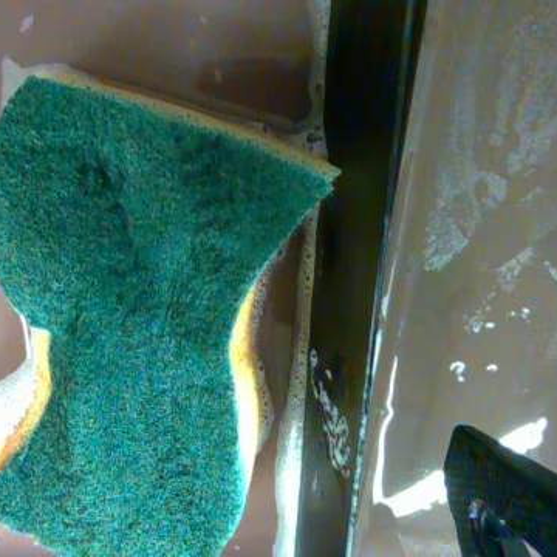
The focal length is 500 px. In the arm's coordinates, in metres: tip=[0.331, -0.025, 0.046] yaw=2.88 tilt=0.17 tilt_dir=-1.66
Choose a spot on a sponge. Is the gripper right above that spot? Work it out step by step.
Sponge: at (146, 311)
Spot straight below the gripper: (214, 407)
Error right in the picture ~ -0.014 m
Error up in the picture ~ 0.022 m
Picture right, in the arm's axes = (cos(yaw), sin(yaw)) = (cos(2.88), sin(2.88)) = (-0.966, 0.259)
Picture up, in the arm's axes = (-sin(yaw), cos(yaw)) = (-0.259, -0.966)
Move = error right * picture right + error up * picture up = -0.014 * (-0.966, 0.259) + 0.022 * (-0.259, -0.966) = (0.008, -0.025) m
New position = tip + move = (0.331, -0.025) + (0.008, -0.025) = (0.339, -0.050) m
Length of the move = sqrt(0.008**2 + (-0.025)**2) = 0.026 m
Lined up (within 0.02 m)? 0.026 >= 0.02, so no
